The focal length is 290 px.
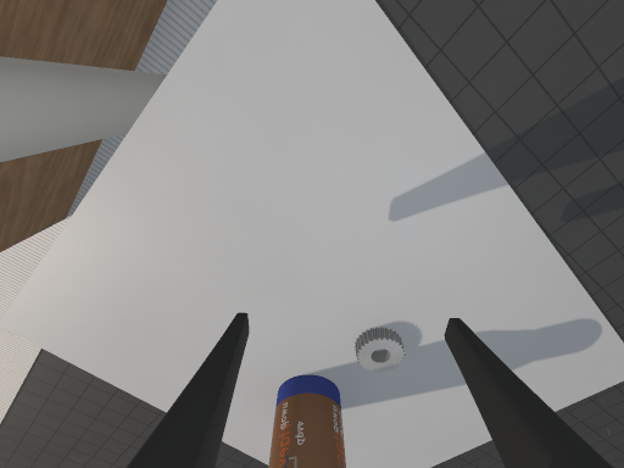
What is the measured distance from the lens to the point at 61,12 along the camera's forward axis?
17.73 inches

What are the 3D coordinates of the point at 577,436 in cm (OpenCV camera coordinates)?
(7.0, 5.3, 7.6)

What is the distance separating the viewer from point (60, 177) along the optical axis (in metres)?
0.730

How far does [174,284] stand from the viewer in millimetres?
183

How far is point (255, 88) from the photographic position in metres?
0.133

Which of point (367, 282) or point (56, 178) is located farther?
point (56, 178)

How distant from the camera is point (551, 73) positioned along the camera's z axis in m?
0.131

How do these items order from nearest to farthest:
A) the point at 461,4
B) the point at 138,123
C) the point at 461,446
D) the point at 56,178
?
the point at 461,4
the point at 138,123
the point at 461,446
the point at 56,178

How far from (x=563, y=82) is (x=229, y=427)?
322 mm

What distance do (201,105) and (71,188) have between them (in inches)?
36.14

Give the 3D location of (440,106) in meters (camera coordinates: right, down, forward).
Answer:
(0.060, -0.060, 0.136)

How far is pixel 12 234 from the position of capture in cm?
70.8

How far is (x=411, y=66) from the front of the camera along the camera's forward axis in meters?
0.129

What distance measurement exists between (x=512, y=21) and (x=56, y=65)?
0.425 meters

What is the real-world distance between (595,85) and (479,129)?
0.052 m

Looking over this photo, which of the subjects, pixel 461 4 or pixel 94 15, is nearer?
pixel 461 4

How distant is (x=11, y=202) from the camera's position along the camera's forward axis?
0.631 metres
